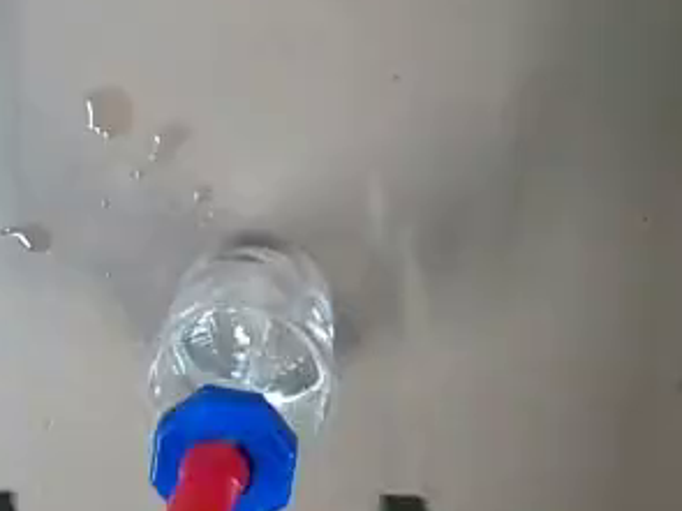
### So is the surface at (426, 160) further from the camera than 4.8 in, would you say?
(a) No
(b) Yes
(b) Yes

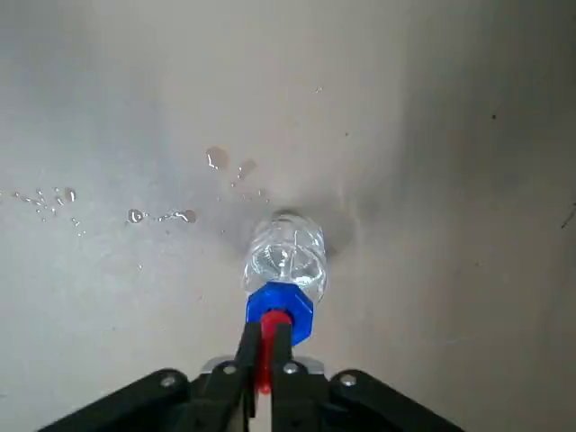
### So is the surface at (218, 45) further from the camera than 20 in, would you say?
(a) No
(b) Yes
(a) No

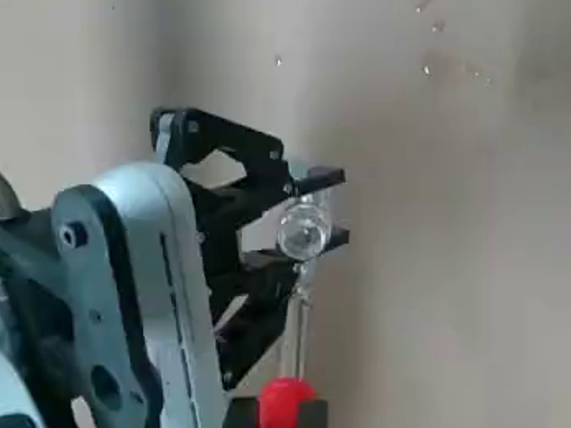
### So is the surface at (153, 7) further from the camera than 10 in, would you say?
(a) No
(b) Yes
(b) Yes

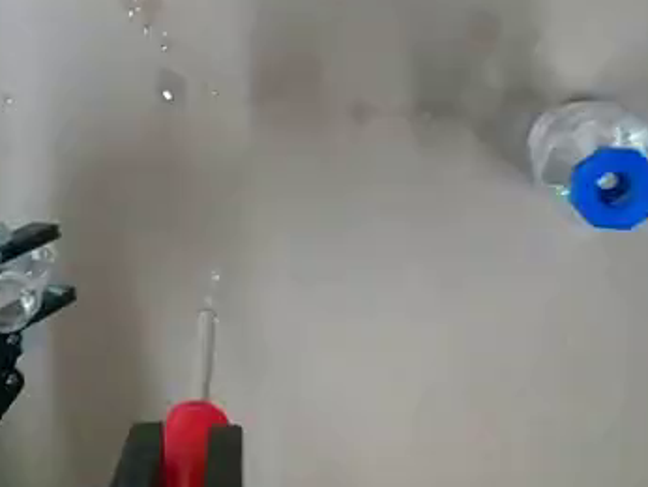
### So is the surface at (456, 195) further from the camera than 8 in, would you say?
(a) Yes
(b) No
(a) Yes

